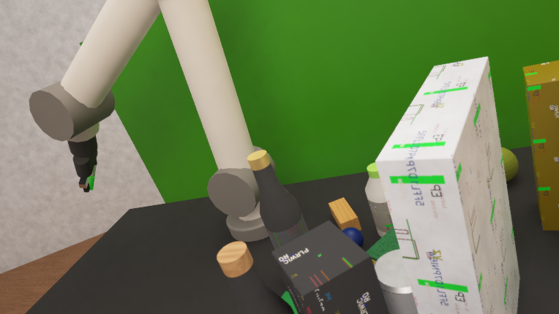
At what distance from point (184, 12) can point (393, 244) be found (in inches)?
19.21

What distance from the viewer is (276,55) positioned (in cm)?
95.6

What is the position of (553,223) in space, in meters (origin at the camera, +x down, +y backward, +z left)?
(0.092, -0.550, -0.379)

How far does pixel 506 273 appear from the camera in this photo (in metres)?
0.415

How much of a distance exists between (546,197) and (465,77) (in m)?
0.287

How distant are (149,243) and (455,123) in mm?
802

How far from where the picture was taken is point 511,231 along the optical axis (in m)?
0.461

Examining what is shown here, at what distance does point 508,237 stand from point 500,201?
0.058 m

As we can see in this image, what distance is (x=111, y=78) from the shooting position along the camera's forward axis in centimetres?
69.4

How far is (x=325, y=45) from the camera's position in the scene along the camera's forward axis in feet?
2.994

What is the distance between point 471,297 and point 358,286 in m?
0.092

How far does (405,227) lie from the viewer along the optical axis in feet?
0.979

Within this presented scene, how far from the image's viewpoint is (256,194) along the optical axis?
28.70 inches

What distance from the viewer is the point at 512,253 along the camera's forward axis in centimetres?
46.1

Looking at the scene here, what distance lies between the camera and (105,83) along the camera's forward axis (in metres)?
0.694

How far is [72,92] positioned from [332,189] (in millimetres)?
560

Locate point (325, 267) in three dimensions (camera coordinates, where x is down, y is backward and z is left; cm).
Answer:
(10.1, -35.4, -4.2)

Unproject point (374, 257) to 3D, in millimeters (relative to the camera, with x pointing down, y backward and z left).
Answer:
(148, -573, -139)
